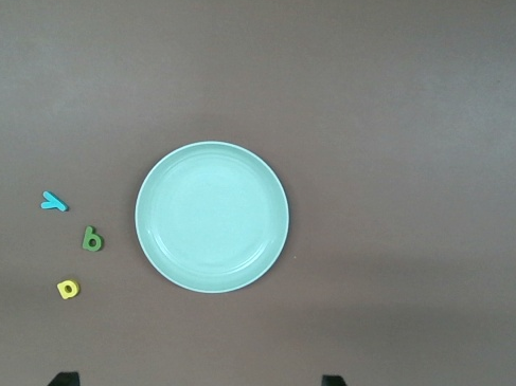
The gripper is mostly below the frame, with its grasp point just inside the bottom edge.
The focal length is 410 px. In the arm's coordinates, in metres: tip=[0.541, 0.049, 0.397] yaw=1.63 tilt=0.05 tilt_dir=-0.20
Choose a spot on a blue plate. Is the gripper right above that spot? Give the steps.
Blue plate: pixel (211, 212)
Where the gripper would land: (224, 230)
Gap right in the picture ≈ -0.017 m
Gap up in the picture ≈ 0.026 m
Picture right, in the arm's axes = (cos(yaw), sin(yaw)) = (cos(1.63), sin(1.63)) = (-0.059, 0.998)
Picture up, in the arm's axes = (-sin(yaw), cos(yaw)) = (-0.998, -0.059)
Move = gap right · picture right + gap up · picture up = -0.017 · (-0.059, 0.998) + 0.026 · (-0.998, -0.059) = (-0.025, -0.019) m
Target = tip + move = (0.541, 0.049) + (-0.025, -0.019) = (0.516, 0.030) m
Distance to move = √((-0.025)² + (-0.019)²) = 0.031 m
Lined up (within 0.02 m)? 0.031 ≥ 0.02, so no
